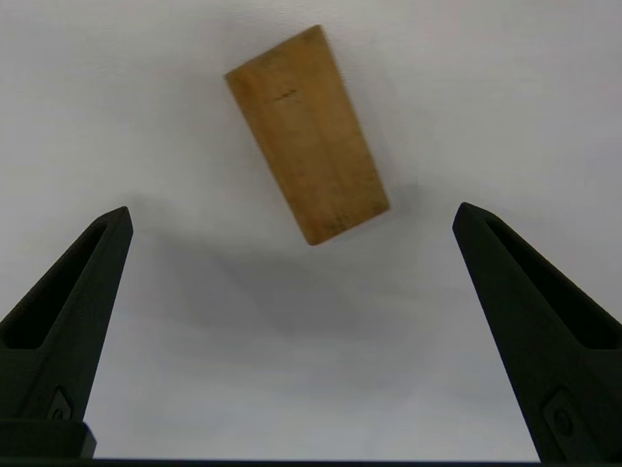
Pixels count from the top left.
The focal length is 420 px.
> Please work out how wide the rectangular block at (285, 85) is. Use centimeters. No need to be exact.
3 cm.
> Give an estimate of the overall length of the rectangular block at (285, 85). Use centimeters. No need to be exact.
7 cm.
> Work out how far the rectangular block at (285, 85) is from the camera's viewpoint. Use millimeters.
131 mm.
